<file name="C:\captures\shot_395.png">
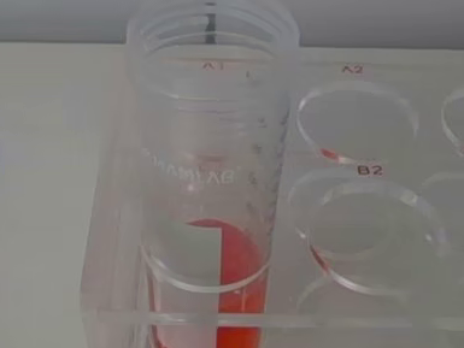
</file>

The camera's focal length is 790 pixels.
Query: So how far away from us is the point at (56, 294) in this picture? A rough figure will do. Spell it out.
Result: twenty-four centimetres
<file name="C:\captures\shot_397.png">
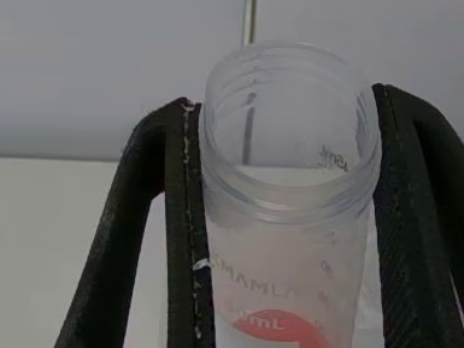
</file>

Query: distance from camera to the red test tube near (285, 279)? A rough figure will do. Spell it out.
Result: twelve centimetres
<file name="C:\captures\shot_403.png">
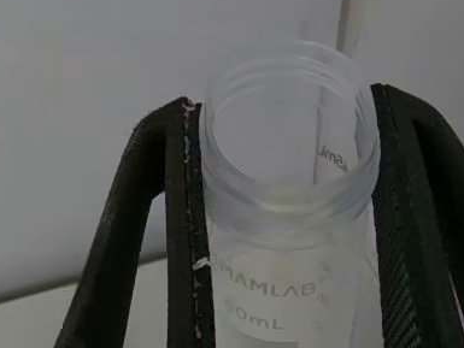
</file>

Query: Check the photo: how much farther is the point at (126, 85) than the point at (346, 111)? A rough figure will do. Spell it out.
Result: nineteen centimetres
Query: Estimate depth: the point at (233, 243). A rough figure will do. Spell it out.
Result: sixteen centimetres
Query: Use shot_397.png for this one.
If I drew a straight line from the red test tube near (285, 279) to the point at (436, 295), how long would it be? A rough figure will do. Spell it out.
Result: four centimetres
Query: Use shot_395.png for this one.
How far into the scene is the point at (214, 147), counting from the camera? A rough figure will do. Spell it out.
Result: fifteen centimetres
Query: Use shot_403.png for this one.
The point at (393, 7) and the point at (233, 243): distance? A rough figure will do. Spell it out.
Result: nineteen centimetres
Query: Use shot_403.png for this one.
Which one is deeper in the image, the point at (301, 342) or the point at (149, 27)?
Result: the point at (149, 27)
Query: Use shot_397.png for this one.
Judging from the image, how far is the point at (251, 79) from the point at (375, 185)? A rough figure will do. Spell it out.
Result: three centimetres
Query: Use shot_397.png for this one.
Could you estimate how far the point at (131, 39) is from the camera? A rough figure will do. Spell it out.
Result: thirty centimetres
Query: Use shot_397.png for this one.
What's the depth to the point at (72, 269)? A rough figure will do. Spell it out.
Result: twenty-nine centimetres
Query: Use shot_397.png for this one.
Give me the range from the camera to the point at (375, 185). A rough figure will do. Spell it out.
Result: twelve centimetres
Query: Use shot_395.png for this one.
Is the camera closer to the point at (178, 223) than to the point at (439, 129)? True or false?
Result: true
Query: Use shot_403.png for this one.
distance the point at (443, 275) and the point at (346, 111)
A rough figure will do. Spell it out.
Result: five centimetres
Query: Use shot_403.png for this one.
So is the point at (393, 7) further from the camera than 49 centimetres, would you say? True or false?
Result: false
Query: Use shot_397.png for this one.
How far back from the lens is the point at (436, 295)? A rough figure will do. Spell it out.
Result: nine centimetres
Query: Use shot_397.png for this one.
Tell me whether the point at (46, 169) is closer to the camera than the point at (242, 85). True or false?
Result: false
